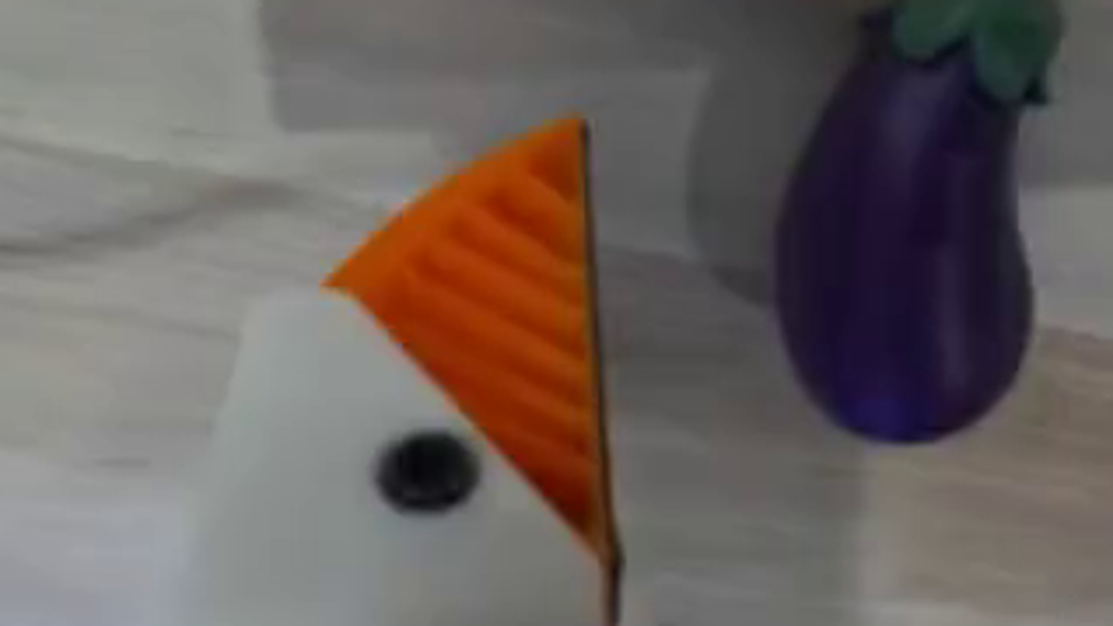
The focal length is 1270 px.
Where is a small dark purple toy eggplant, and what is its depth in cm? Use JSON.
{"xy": [911, 236], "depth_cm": 19.7}
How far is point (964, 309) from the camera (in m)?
0.202
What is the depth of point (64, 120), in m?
0.218
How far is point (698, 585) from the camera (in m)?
0.285
